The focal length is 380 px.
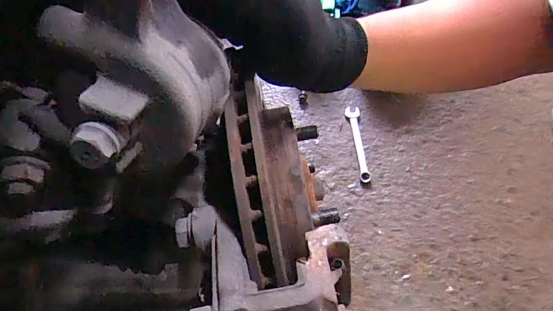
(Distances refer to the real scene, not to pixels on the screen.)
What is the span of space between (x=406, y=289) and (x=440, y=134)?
0.28 meters

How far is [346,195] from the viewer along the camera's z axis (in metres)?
0.64

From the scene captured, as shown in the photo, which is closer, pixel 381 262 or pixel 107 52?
pixel 107 52

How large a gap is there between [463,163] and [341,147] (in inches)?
8.21

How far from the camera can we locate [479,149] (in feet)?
2.17

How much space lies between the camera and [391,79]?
322 mm

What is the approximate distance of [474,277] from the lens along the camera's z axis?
572 mm

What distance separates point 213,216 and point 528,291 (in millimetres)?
555

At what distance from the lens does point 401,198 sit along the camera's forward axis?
0.63 meters

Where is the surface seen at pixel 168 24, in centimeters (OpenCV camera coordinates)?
(-4.8, -5.9, 17.0)

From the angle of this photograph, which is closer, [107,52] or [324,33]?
[107,52]

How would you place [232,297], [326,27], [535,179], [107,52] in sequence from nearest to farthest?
[107,52] → [232,297] → [326,27] → [535,179]

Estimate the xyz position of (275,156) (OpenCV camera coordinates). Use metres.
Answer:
(0.000, 0.000, 0.258)

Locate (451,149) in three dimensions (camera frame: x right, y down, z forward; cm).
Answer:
(30.4, -1.1, 66.4)

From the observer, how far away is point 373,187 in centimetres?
64.4

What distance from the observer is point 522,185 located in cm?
63.3

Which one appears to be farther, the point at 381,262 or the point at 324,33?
the point at 381,262

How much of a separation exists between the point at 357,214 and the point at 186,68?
506mm

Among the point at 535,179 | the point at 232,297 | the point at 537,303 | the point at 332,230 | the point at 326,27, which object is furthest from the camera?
the point at 535,179

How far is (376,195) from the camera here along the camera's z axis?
63.8cm

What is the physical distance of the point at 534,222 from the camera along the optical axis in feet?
1.98

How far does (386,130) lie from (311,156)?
0.466 ft

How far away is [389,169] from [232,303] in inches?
20.61
